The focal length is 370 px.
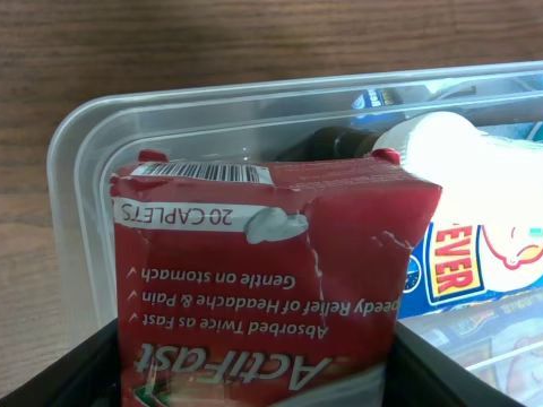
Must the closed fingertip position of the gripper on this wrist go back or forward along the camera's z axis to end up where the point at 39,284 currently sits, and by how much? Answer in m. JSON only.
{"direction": "forward", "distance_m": 0.080}

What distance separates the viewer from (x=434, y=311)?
0.693 ft

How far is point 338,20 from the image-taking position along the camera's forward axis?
23.5 cm

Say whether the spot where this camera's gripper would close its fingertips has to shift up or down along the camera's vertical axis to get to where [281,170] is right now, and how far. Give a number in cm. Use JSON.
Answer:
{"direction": "up", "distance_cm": 4.1}

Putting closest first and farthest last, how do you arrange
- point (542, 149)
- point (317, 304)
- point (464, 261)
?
point (317, 304) < point (542, 149) < point (464, 261)

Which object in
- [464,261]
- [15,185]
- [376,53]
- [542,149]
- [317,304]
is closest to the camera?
[317,304]

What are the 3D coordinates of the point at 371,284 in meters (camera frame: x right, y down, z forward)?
(0.020, 0.016, 0.076)

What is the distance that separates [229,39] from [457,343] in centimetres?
22.7

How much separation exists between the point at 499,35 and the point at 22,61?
1.024 ft

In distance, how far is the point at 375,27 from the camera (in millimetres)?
244

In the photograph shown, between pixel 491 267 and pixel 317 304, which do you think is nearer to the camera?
pixel 317 304

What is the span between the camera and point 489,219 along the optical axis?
201 mm

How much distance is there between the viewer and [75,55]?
0.18 m

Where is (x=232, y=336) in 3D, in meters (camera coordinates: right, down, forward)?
(-0.008, 0.027, 0.074)

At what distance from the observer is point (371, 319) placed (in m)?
0.08

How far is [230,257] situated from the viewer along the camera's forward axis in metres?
0.07

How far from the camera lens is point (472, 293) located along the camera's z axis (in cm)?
22.0

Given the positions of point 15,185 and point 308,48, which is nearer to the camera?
point 15,185

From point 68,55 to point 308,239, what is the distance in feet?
0.59

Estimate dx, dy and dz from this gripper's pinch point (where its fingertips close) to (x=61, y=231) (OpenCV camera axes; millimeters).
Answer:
(-99, -20, 84)

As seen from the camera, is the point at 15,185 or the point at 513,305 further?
the point at 513,305

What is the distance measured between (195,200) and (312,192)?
23 mm

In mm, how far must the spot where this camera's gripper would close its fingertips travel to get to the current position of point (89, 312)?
123

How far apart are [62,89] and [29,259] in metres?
0.09

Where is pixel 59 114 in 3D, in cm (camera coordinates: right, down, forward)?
(-10.9, -4.6, 18.1)

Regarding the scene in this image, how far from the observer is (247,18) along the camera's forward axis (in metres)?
0.22

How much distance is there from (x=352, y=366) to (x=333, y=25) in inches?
8.47
